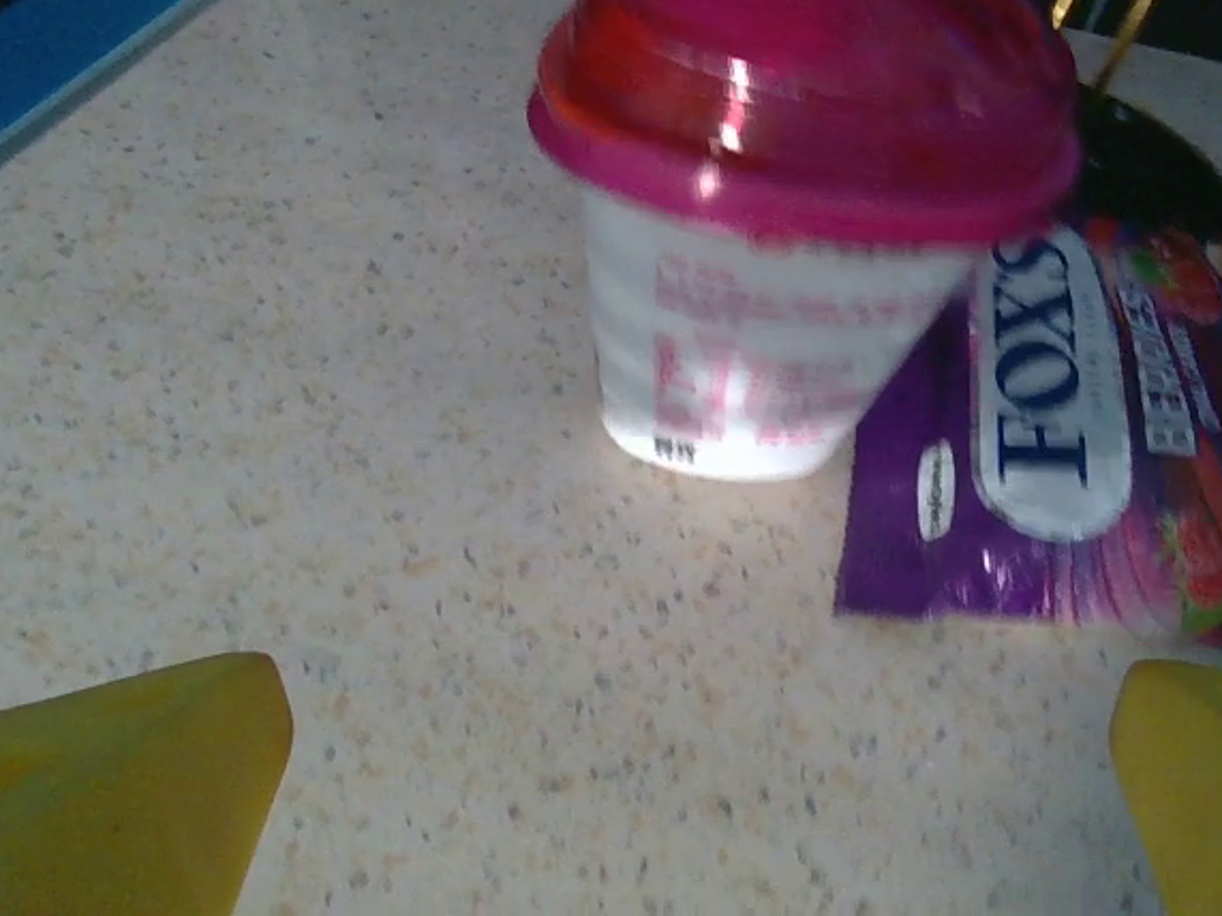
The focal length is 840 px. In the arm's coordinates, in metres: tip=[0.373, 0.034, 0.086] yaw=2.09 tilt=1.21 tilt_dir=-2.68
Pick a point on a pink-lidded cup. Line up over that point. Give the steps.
Pink-lidded cup: at (803, 170)
Where the gripper would land: (631, 877)
Offset right in the picture ~ 0.013 m
Offset up in the picture ~ 0.073 m
Picture right, in the arm's axes = (cos(yaw), sin(yaw)) = (cos(2.09), sin(2.09)) = (-0.496, 0.868)
Picture up, in the arm's axes = (-sin(yaw), cos(yaw)) = (-0.868, -0.496)
Move = offset right * picture right + offset up * picture up = 0.013 * (-0.496, 0.868) + 0.073 * (-0.868, -0.496) = (-0.070, -0.025) m
Target = tip + move = (0.373, 0.034) + (-0.070, -0.025) = (0.303, 0.009) m
Length of the move = sqrt((-0.070)**2 + (-0.025)**2) = 0.074 m
Already lined up (within 0.02 m)? 0.074 >= 0.02, so no
